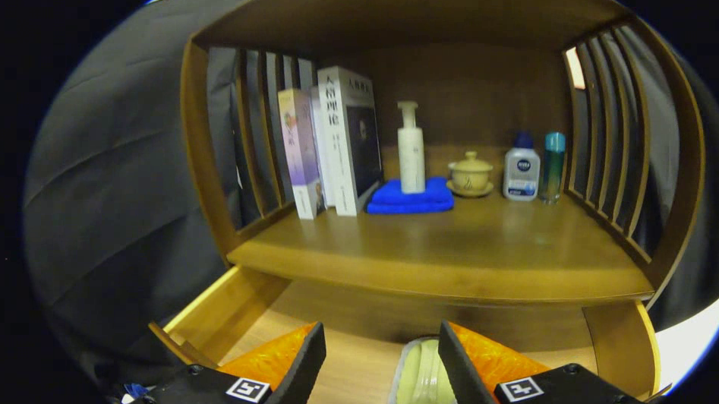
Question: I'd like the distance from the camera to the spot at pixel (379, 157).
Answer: 20.2 inches

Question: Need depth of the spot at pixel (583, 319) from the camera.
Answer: 7.9 inches

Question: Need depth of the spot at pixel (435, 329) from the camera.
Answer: 10.8 inches

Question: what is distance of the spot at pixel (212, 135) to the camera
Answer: 31.4 inches

